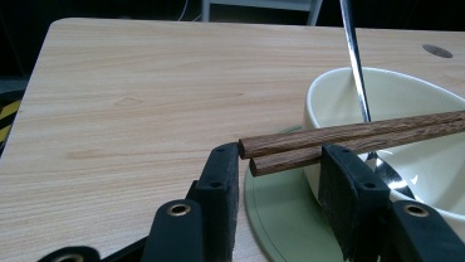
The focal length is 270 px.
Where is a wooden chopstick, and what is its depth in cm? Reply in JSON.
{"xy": [302, 156], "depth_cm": 10.4}
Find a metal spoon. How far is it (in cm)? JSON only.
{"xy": [381, 166], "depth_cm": 17.2}
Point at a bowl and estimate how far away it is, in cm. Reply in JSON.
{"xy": [459, 170], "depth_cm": 17.3}
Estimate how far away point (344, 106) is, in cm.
19.2
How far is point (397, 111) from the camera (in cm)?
19.7
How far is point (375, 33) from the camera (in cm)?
46.4
